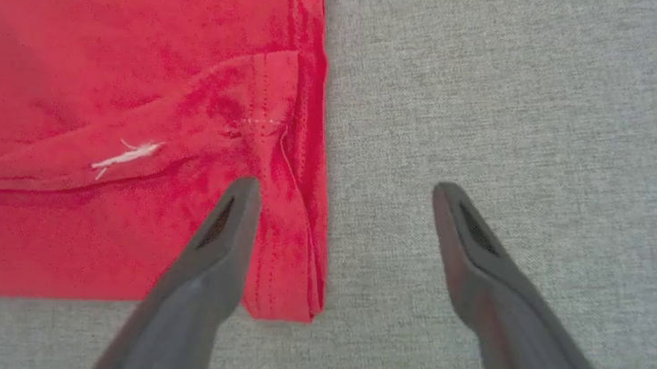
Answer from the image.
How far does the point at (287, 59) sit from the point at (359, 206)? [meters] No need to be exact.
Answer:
0.06 m
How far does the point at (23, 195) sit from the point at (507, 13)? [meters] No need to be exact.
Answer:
0.22 m
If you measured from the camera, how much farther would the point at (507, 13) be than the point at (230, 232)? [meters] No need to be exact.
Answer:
0.08 m
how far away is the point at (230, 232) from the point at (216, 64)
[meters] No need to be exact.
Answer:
0.11 m
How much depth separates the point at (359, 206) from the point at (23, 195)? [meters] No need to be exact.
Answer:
0.03 m
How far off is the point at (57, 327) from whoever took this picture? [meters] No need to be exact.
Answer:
0.19 m
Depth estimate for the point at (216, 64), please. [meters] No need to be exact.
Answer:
0.18 m
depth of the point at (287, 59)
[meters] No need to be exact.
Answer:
0.17 m
